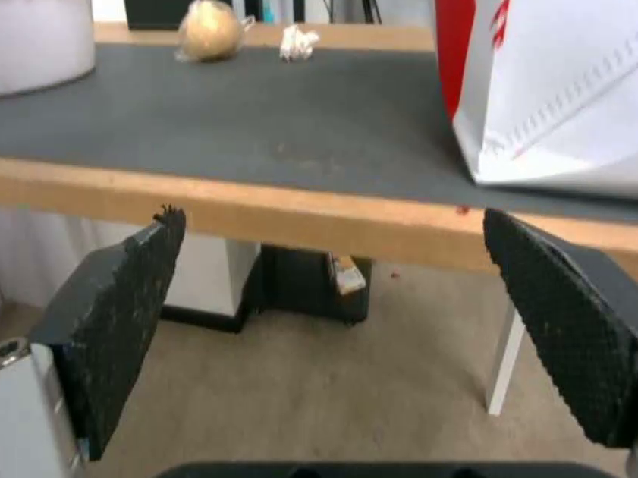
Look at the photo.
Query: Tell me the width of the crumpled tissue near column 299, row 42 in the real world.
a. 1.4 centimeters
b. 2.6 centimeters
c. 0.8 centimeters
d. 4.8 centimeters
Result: d
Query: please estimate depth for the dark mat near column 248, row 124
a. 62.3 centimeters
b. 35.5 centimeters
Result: b
